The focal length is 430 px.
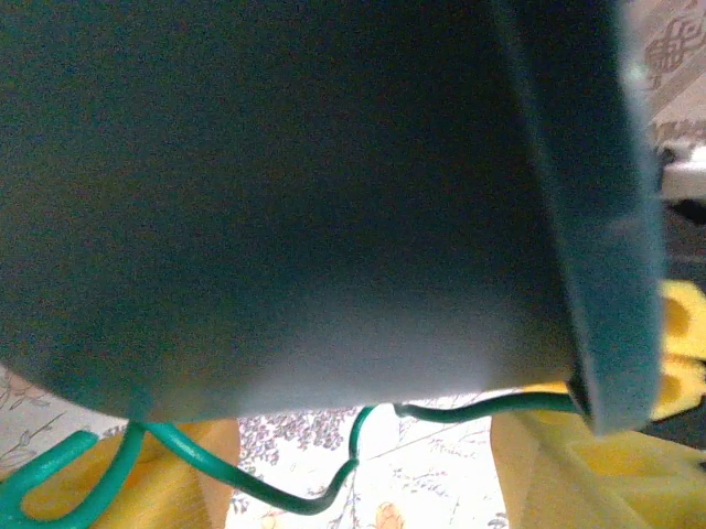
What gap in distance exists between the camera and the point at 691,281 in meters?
0.095

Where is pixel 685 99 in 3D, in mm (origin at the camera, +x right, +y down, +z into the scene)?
(287, -145, 372)

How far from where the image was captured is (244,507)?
7.95 inches

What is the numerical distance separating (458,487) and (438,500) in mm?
18

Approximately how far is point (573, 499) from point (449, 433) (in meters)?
0.239

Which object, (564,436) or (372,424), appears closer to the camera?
(564,436)

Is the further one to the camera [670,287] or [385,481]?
[385,481]

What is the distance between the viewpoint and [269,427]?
9.11 inches

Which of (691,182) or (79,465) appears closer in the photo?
(79,465)

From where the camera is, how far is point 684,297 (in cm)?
9.6

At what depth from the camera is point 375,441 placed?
0.255 metres

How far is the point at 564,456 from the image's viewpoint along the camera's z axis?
6.7cm

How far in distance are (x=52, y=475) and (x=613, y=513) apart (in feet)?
0.261

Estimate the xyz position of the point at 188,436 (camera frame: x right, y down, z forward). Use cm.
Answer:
(-2.9, 3.0, 7.4)

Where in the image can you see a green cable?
(463, 413)

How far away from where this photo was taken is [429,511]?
244mm

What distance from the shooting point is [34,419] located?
185mm

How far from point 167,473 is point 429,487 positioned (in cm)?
22.5
